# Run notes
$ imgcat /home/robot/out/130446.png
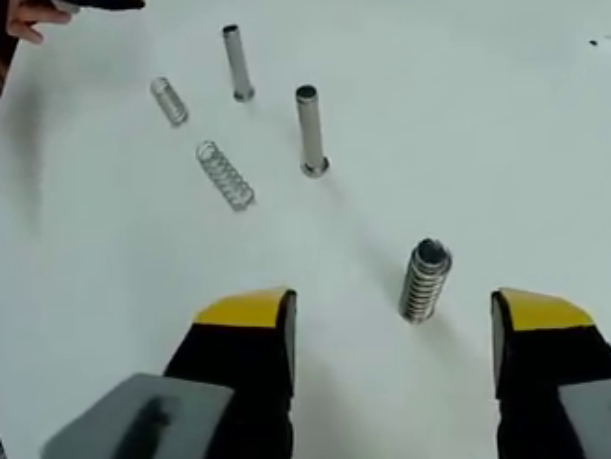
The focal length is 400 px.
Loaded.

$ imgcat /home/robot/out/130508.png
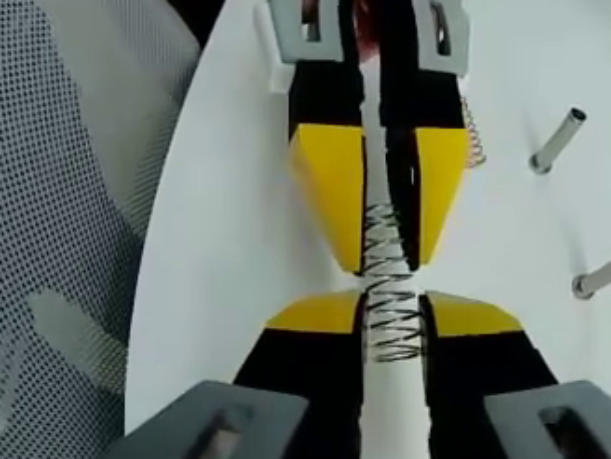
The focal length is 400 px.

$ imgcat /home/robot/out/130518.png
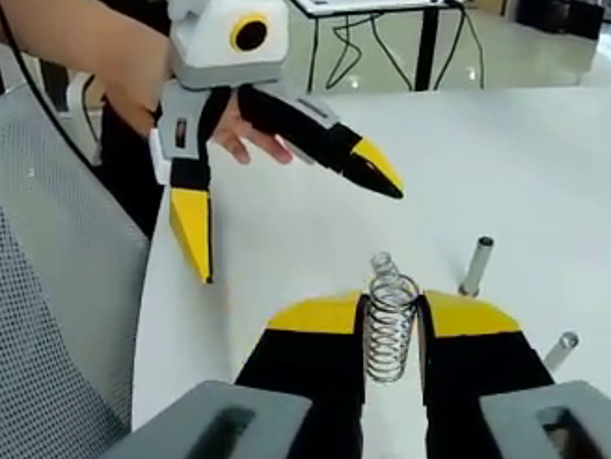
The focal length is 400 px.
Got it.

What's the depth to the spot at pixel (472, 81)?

2.306 meters.

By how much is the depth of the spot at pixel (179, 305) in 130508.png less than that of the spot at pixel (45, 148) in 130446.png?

0.073 meters.

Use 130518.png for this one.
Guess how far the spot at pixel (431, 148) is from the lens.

0.490 meters.

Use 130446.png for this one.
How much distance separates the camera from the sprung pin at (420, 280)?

0.156 meters.

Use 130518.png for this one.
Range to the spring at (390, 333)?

0.128 meters.

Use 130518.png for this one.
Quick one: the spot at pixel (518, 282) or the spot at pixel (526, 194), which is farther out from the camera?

The spot at pixel (526, 194).

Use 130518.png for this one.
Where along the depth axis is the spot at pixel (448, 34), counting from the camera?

3.076 meters.

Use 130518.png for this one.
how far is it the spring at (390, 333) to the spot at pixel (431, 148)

0.411 meters.

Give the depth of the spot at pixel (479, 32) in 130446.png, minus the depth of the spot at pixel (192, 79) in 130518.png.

0.116 meters.

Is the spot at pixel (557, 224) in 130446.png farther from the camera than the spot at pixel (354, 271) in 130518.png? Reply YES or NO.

NO.

